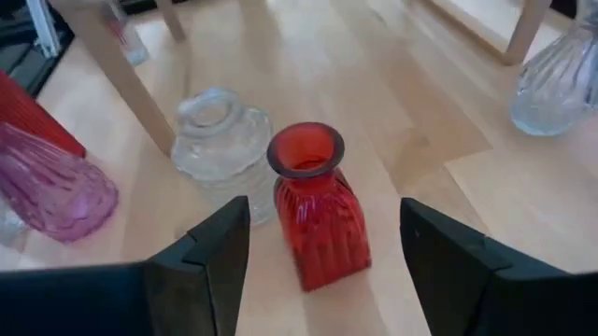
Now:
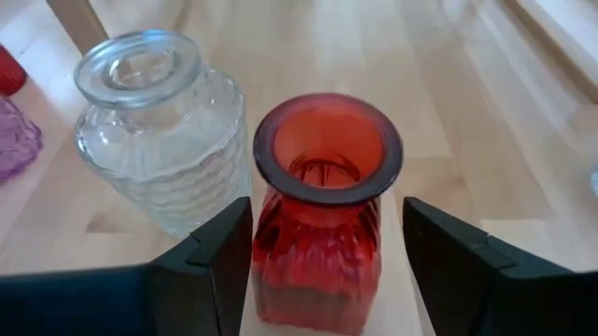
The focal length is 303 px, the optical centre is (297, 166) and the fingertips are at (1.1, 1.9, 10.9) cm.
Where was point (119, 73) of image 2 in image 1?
[199, 118]
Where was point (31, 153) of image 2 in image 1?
[114, 200]
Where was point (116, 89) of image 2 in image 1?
[199, 127]
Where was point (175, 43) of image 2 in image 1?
[225, 95]
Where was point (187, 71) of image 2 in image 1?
[238, 110]
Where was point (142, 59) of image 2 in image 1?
[210, 108]
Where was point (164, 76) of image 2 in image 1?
[224, 116]
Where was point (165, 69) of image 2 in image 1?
[224, 112]
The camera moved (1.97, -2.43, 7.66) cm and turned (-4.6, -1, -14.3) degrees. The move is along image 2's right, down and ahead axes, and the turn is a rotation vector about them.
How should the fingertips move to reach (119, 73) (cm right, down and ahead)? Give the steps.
Same point in image 1: (199, 118)
Lens distortion: small
With the camera's turn undone = (199, 118) rotated by (4.6, 1, 14.3) degrees = (221, 71)
Shift in x = 221 - 119 = 102 px
Pixels from centre = 221 - 297 = -76 px
Depth = (focal length * move right - pixels from centre * move ahead) / shift = (303 * 1.97 - (-76) * 7.66) / 102 = (596.91 - (-582.16)) / 102 = 1179.07 / 102 = 11.6 cm
Right of the camera = (x - centre x) * depth / focal length = (119 - 297) * 11.6 / 303 = -6.8 cm
Down from the camera = (y - centre y) * depth / focal length = (73 - 166) * 11.6 / 303 = -3.6 cm
Offset = (right, down, depth) - fingertips = (-6.8, -3.6, 11.6) - (1.1, 1.9, 10.9) = (-7.9, -5.5, 0.7) cm
If I closed now, would that point be between the fingertips? no
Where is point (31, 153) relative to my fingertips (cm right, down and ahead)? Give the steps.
Same point in image 1: (114, 200)
Lens distortion: small
With the camera's turn undone = (114, 200) rotated by (4.6, 1, 14.3) degrees = (121, 131)
Shift in x = 121 - 31 = 90 px
Pixels from centre = 121 - 297 = -176 px
Depth = (focal length * move right - pixels from centre * move ahead) / shift = (303 * 1.97 - (-176) * 7.66) / 90 = (596.91 - (-1348.16)) / 90 = 1945.07 / 90 = 21.6 cm
Right of the camera ≈ -19.2 cm
Down from the camera ≈ -0.9 cm
Offset = (right, down, depth) - fingertips = (-19.2, -0.9, 21.6) - (1.1, 1.9, 10.9) = (-20.3, -2.8, 10.7) cm
If I closed now, would that point be between the fingertips? no
